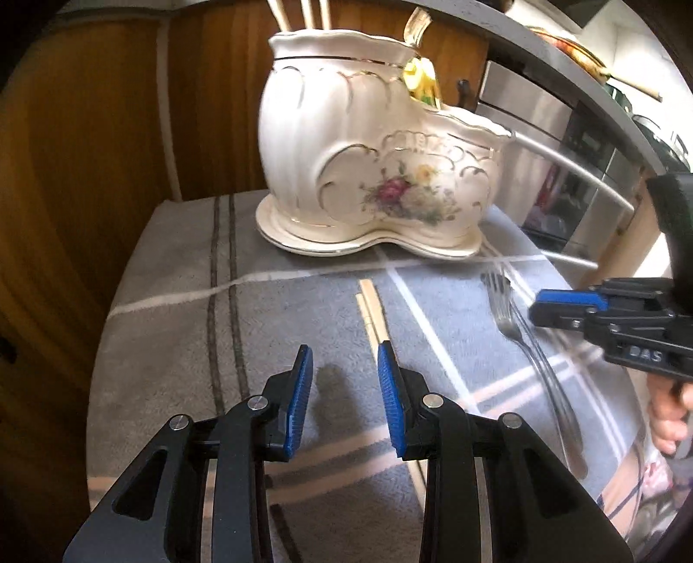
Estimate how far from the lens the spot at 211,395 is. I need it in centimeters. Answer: The spot at 211,395 sits 11.5 cm from the camera.
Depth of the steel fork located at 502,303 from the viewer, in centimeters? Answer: From where the picture was taken, the steel fork located at 502,303 is about 19.1 cm away.
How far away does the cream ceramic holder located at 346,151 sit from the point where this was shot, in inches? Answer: The camera is separated from the cream ceramic holder located at 346,151 by 4.9 in.
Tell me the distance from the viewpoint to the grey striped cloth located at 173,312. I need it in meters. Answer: The depth of the grey striped cloth located at 173,312 is 0.144 m.
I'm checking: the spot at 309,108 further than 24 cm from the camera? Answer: nope
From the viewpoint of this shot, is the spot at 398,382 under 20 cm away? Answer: yep
